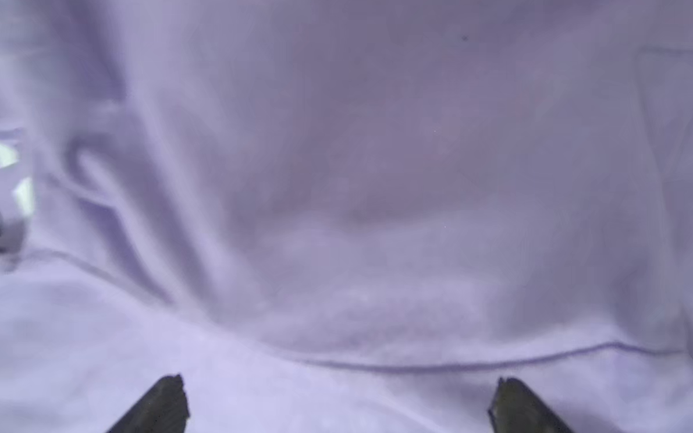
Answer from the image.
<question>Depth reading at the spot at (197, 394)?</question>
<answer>Around 13.7 centimetres</answer>
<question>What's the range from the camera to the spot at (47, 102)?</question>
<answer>Around 10.6 centimetres</answer>
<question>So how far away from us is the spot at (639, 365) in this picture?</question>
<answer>Around 11.9 centimetres</answer>
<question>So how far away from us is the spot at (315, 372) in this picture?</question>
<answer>Around 13.2 centimetres</answer>
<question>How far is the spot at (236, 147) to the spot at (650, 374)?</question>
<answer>Around 13.2 centimetres</answer>
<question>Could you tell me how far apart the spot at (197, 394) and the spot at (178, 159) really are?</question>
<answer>Around 7.5 centimetres</answer>
